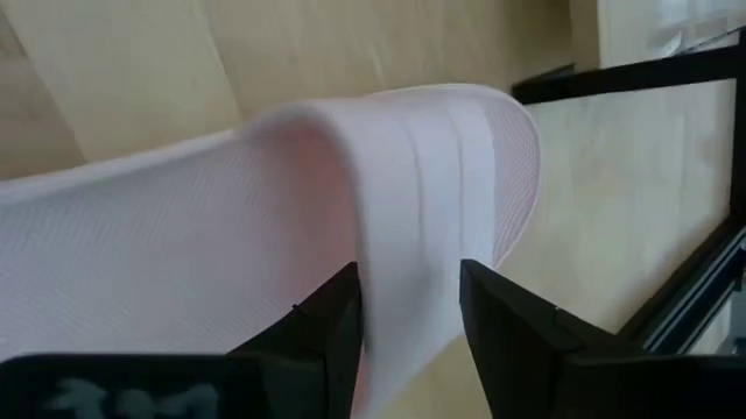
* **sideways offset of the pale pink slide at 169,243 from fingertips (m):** 0.078 left
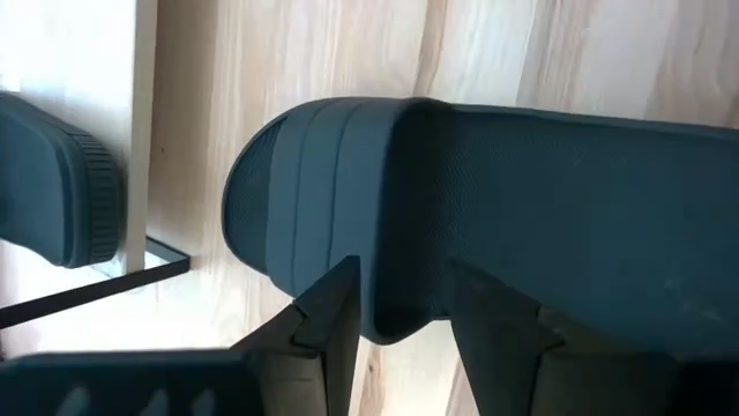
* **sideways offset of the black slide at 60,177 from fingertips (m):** 0.171 left
